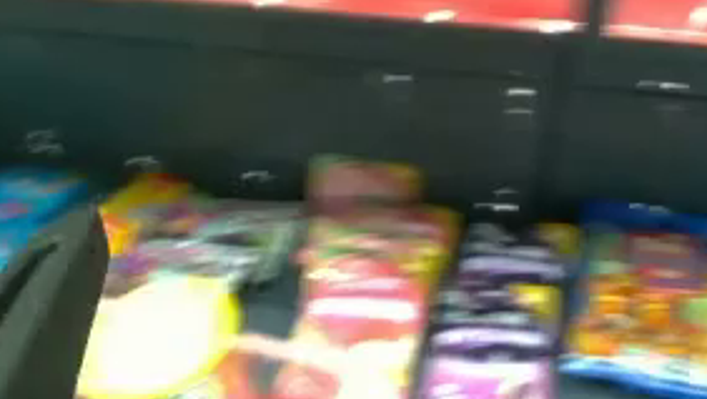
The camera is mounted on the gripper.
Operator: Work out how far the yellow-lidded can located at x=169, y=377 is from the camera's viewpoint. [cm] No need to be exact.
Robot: about 36cm
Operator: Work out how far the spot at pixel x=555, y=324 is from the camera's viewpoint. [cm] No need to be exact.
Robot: about 76cm
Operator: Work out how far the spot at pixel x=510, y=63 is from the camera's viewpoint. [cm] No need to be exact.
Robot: about 81cm
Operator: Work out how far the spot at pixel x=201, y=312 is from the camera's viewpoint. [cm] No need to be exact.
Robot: about 39cm
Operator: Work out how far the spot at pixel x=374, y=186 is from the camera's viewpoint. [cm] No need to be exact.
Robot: about 92cm
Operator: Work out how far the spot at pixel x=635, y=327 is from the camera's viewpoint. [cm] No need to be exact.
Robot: about 73cm
